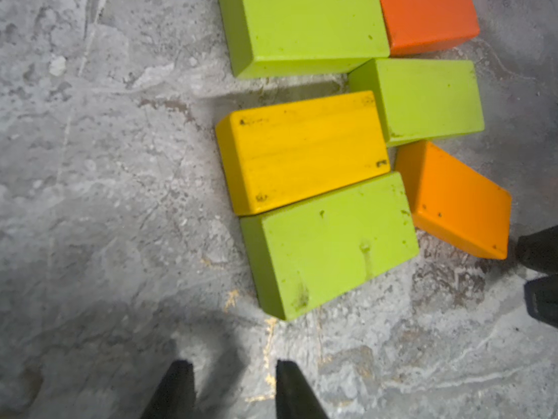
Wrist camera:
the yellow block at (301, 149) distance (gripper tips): 65 millimeters
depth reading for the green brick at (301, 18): 108 millimeters
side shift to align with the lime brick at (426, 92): 72 millimeters right
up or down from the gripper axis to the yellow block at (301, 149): up
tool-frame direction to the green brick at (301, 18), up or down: up
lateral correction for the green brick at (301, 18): right
